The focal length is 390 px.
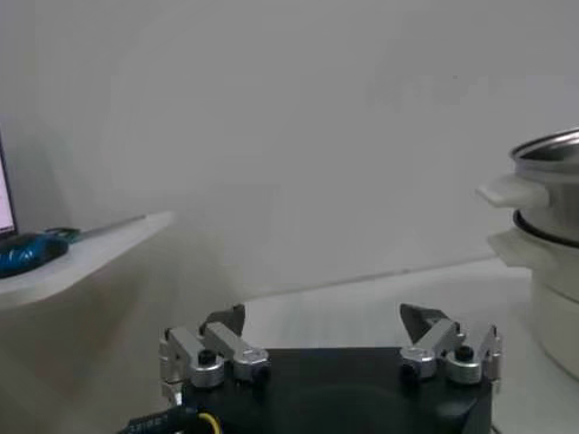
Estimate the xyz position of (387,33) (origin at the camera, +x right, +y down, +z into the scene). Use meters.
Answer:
(0.161, -0.300, 0.631)

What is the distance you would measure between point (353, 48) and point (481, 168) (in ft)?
0.98

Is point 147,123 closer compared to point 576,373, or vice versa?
point 576,373

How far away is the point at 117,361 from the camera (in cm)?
84.4

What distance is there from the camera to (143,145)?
28.49 inches

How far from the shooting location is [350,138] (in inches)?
26.57

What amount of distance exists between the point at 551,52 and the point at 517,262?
17.38 inches

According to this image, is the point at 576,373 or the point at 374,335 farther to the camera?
the point at 374,335

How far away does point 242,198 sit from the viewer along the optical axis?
2.376 ft

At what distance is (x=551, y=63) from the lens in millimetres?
607

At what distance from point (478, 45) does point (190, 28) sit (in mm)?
480

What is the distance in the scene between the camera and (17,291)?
34.9cm

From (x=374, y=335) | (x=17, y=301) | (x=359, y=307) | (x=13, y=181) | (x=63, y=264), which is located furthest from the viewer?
(x=13, y=181)

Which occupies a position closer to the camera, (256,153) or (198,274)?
(256,153)

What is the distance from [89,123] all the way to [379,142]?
53.1cm

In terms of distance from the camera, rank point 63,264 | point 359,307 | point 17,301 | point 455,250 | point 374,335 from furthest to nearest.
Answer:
point 455,250
point 359,307
point 374,335
point 63,264
point 17,301

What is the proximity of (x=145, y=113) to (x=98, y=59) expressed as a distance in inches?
4.83

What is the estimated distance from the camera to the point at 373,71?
25.43 inches

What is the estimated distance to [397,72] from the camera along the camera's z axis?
2.103 feet

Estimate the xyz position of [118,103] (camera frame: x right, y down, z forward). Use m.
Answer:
(-0.309, -0.205, 0.711)

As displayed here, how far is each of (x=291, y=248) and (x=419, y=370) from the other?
58.6 centimetres

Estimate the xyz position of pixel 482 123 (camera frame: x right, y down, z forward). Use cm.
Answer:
(32.7, -15.8, 64.1)

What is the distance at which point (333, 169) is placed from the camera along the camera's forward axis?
2.266 ft
